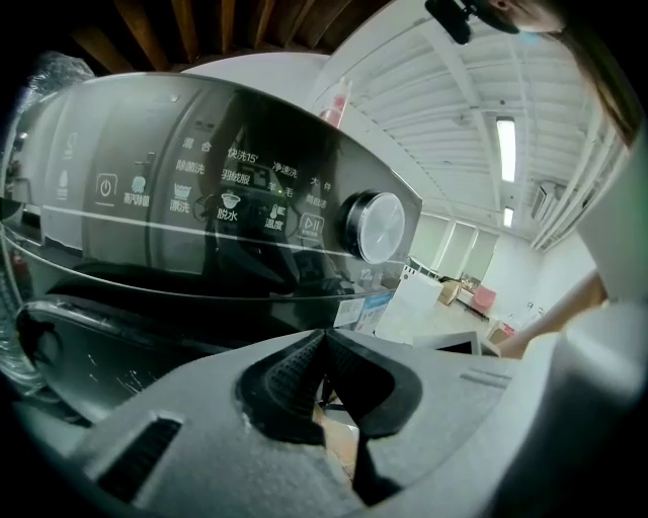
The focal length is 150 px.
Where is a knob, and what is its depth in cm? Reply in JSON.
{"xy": [373, 228], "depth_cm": 11.9}
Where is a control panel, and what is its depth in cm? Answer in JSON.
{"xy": [232, 201], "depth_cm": 7.6}
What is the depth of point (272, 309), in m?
0.111
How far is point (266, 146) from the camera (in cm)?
7.5
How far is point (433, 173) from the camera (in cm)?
283.7
